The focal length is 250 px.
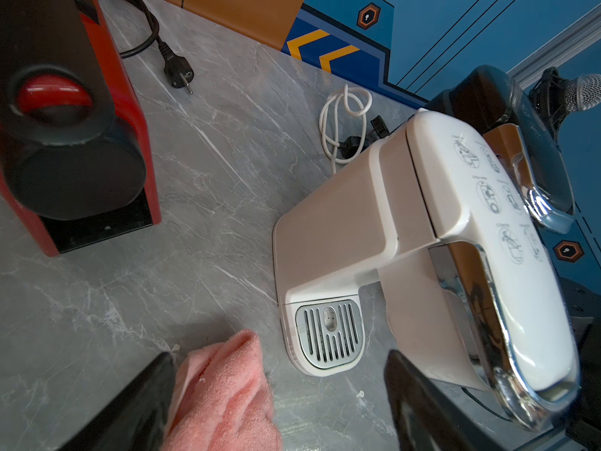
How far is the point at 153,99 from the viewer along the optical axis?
0.339m

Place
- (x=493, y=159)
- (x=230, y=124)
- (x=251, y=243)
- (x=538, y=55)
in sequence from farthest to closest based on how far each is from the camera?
(x=538, y=55), (x=230, y=124), (x=251, y=243), (x=493, y=159)

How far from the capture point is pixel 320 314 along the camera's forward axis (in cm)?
33.8

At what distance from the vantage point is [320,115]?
0.501 metres

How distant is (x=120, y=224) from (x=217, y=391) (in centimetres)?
19.4

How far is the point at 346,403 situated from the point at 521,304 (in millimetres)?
256

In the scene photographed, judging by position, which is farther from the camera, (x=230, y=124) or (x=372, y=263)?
(x=230, y=124)

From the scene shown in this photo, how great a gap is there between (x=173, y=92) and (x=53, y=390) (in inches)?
13.97

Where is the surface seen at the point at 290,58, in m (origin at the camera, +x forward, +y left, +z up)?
(0.529, 0.022, 0.332)

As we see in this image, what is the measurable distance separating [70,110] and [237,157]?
278 mm

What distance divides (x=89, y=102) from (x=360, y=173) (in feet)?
0.628

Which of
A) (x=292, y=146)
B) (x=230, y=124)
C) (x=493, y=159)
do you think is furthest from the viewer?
(x=292, y=146)

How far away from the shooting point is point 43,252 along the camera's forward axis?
226mm

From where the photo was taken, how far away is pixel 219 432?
210mm

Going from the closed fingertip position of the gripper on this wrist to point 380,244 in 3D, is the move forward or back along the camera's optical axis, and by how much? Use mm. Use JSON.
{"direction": "forward", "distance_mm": 108}

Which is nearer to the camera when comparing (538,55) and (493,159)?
(493,159)

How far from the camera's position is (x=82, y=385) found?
212 millimetres

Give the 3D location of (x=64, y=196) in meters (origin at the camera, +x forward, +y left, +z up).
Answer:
(0.125, 0.126, 0.015)

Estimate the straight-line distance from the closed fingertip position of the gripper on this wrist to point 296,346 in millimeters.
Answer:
230

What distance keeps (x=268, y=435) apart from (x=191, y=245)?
20.0 cm

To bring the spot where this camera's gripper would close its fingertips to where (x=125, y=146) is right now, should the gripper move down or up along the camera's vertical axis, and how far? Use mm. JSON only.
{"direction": "up", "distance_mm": 89}

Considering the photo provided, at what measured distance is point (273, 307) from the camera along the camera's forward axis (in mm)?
329

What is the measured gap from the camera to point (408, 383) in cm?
8.2

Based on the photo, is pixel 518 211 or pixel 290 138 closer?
pixel 518 211

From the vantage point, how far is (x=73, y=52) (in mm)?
106

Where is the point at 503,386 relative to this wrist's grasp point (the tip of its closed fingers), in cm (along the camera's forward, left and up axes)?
(5.3, -11.8, -3.3)

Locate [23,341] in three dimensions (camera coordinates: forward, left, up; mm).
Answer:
(201, 241, -95)
